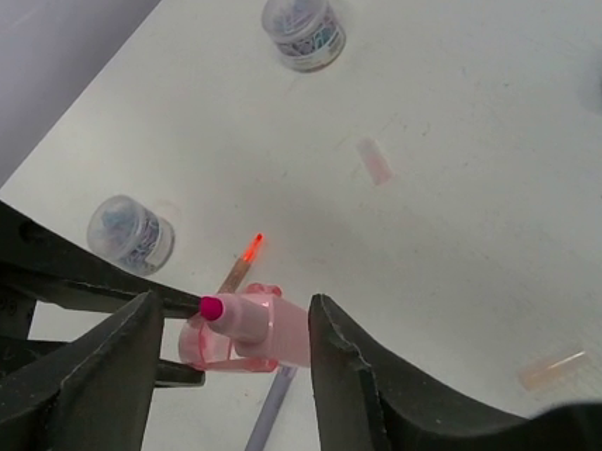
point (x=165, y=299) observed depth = 21 centimetres
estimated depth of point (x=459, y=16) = 47 centimetres
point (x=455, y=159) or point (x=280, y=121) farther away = Point (x=280, y=121)
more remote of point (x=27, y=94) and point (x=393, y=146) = Point (x=27, y=94)
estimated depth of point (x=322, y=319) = 13 centimetres
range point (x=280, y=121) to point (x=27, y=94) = 37 centimetres
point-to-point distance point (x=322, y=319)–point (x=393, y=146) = 33 centimetres
